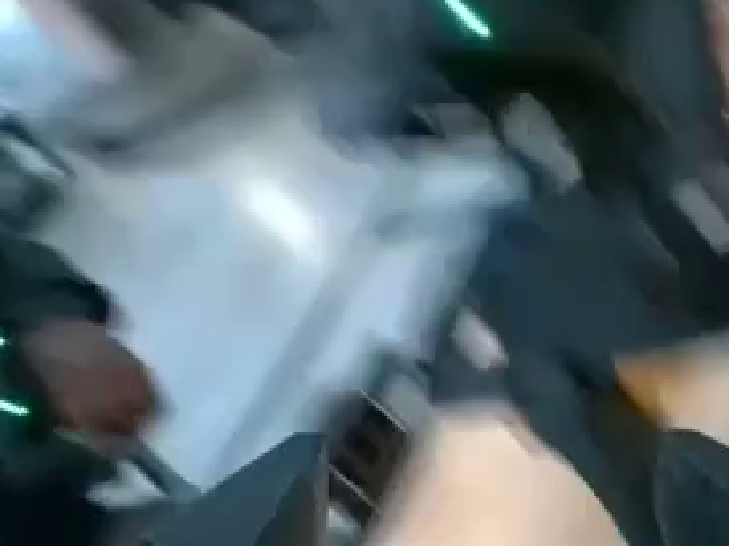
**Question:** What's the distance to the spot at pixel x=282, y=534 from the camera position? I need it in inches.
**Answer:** 3.1 inches.

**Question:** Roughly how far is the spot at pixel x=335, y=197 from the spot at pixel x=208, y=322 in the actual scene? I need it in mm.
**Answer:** 707 millimeters.

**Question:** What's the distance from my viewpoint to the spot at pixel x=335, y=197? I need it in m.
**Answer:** 3.478 meters.

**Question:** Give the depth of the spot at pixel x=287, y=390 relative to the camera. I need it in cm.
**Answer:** 256.3 centimeters.

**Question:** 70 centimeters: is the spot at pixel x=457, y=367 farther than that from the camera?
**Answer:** No.

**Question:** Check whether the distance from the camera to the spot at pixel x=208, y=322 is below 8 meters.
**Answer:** Yes.

